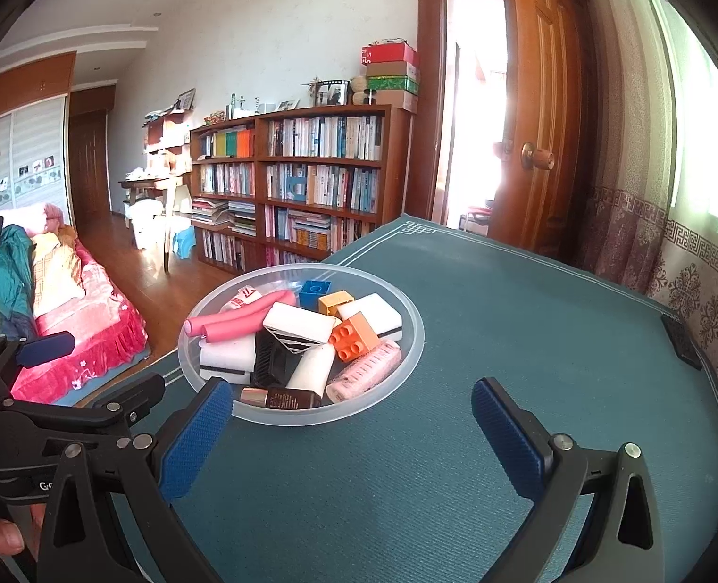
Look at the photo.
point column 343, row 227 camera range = 1207 millimetres
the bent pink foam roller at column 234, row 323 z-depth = 218 millimetres
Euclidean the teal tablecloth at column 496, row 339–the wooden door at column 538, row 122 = 555 millimetres
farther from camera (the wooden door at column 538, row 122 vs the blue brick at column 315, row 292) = the wooden door
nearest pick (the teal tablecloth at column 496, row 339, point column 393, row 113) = the teal tablecloth at column 496, row 339
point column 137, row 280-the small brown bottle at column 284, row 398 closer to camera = the small brown bottle at column 284, row 398
